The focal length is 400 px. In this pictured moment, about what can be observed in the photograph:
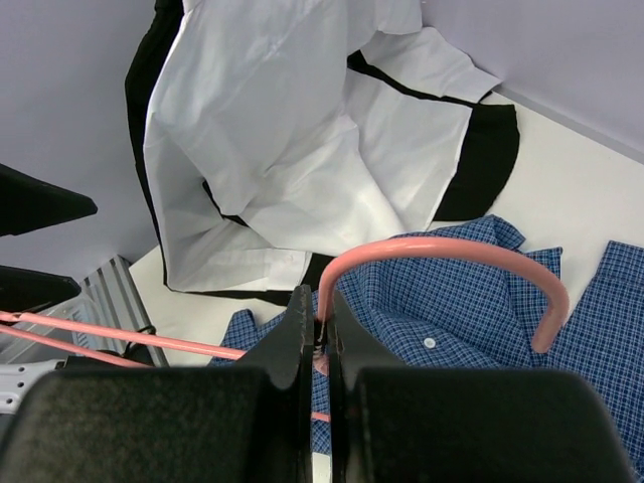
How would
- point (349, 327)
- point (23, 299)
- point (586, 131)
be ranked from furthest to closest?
1. point (586, 131)
2. point (23, 299)
3. point (349, 327)

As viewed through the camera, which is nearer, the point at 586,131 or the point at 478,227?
the point at 478,227

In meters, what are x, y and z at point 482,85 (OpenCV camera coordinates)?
(0.274, -0.282, 0.686)

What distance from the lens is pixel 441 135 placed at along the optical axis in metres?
0.651

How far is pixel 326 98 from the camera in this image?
0.619 meters

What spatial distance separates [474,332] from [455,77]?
47.9 cm

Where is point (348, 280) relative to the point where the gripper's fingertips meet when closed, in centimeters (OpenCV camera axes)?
(3.4, 3.0, 41.6)

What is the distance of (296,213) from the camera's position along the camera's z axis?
2.136ft

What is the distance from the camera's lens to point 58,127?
0.572 m

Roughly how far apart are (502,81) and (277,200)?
0.451m

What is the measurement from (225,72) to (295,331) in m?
0.401

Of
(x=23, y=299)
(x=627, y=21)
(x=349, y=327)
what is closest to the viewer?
(x=349, y=327)

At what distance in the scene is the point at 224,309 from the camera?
0.622 meters

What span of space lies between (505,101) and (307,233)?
0.410 m

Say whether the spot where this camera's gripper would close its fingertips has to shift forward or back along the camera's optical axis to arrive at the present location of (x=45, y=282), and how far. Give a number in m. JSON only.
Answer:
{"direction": "forward", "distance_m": 0.081}

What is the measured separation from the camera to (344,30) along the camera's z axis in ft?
1.756

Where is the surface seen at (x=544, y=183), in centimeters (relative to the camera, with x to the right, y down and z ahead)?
(31.8, -9.1, 56.8)

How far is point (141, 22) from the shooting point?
54.9 centimetres

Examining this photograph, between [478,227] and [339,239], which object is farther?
[339,239]

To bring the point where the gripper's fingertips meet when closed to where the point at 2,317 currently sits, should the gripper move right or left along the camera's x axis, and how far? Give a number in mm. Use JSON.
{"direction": "left", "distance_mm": 185}

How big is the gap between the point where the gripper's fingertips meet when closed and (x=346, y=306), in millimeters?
27

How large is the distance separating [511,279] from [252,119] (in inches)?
15.11

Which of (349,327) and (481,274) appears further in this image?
(481,274)

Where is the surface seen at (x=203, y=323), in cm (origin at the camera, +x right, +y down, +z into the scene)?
(-19.3, 12.2, 61.9)

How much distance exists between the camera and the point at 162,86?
0.381 m

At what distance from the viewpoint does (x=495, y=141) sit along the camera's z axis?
61.9cm

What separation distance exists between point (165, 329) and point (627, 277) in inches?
25.67
